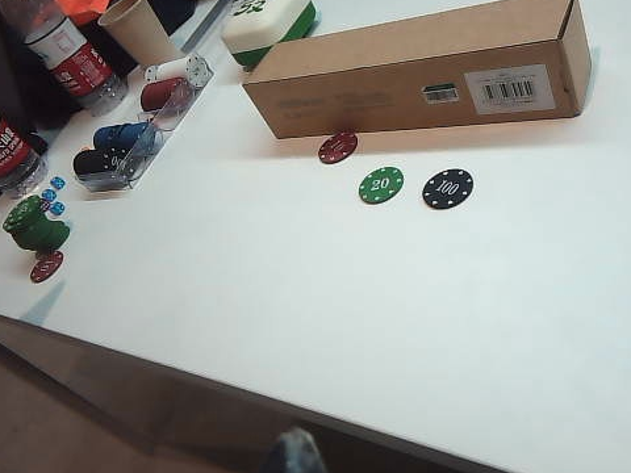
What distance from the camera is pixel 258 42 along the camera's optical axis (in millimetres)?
675

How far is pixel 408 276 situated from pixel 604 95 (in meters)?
0.197

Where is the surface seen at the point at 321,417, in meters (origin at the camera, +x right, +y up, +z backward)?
(0.004, -0.109, -0.368)

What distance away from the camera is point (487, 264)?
14.77 inches

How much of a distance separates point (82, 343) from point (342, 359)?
0.260 meters

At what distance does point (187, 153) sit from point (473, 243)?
1.254 ft

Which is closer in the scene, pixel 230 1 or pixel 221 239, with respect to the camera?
pixel 221 239

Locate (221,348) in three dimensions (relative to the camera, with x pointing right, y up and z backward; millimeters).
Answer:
(-68, -81, -441)

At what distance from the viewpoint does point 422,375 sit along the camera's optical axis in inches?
13.69

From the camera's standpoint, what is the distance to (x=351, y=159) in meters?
0.515

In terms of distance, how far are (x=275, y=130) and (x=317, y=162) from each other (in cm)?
7.5

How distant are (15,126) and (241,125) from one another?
351mm

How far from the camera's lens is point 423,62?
1.452 feet

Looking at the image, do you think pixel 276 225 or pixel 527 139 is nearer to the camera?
pixel 527 139

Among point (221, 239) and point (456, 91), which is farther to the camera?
point (221, 239)

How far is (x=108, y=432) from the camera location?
4.683 ft

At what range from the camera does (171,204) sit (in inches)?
23.98

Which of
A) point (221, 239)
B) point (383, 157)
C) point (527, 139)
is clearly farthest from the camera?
point (221, 239)

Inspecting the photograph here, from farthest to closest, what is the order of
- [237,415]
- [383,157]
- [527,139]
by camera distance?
[237,415]
[383,157]
[527,139]

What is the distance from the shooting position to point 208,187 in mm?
597

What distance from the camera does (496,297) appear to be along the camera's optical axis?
0.357 metres

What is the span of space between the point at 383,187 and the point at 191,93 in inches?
14.56

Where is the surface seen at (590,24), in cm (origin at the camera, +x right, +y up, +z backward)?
(22.9, 17.7, -48.1)
